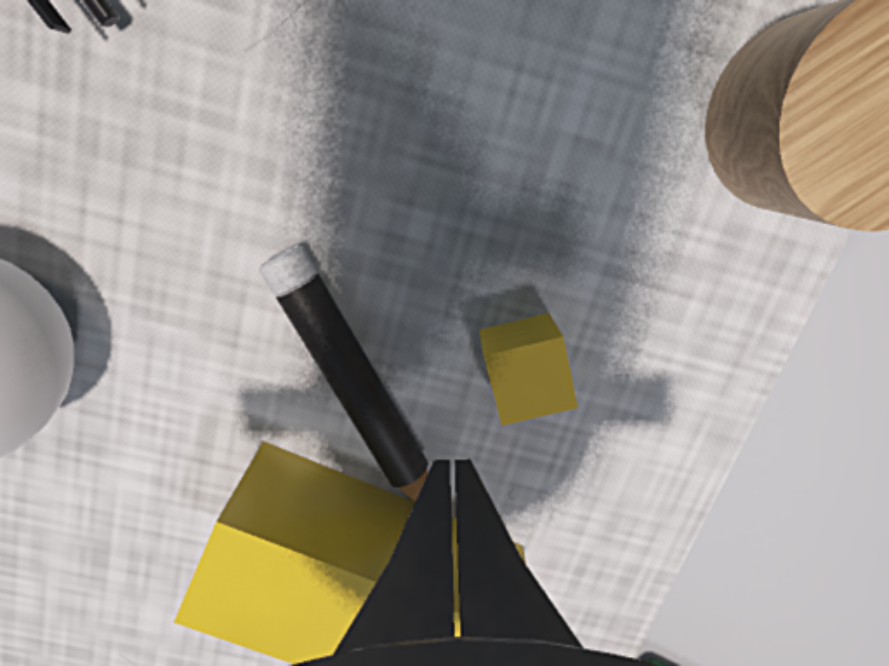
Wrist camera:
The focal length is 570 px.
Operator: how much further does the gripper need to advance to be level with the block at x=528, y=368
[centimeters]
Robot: 2.0 cm
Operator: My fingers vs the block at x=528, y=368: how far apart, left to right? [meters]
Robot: right: 0.020 m
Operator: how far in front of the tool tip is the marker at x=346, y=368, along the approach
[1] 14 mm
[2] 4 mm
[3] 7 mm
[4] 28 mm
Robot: 4
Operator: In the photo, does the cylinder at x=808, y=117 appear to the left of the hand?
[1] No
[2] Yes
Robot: 1
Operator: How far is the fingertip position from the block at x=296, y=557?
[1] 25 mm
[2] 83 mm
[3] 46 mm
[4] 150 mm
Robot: 3
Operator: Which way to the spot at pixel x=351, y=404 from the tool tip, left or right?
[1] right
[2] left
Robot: 2
